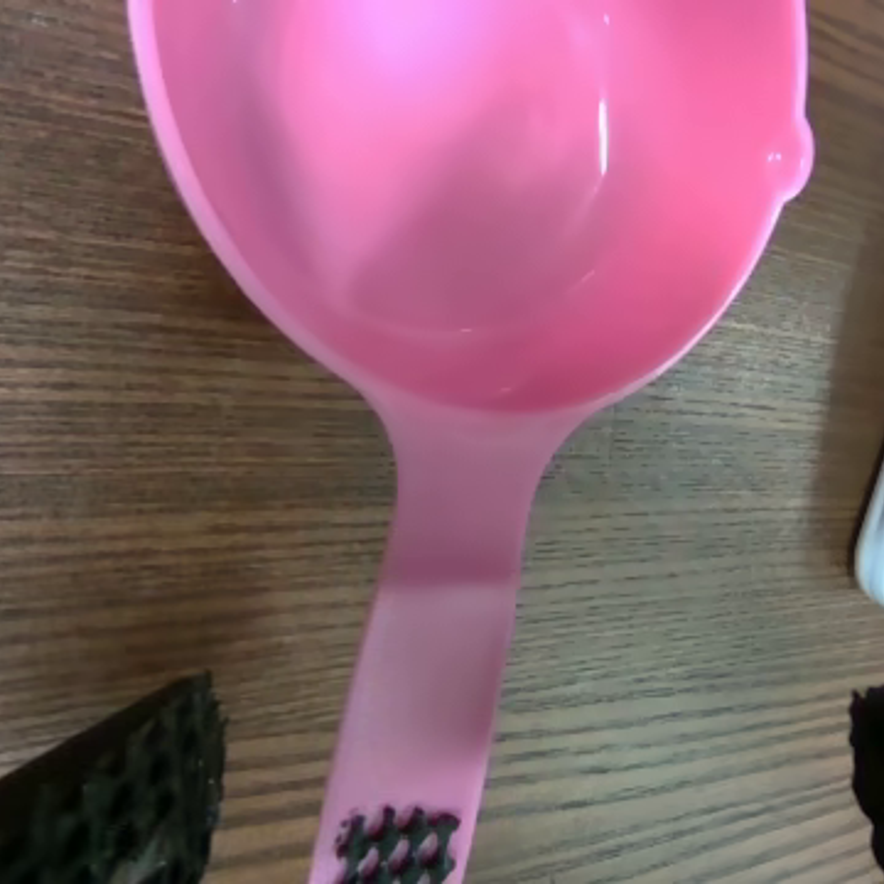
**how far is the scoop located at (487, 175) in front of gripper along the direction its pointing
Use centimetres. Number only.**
4.4

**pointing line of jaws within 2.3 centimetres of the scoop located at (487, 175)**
No.

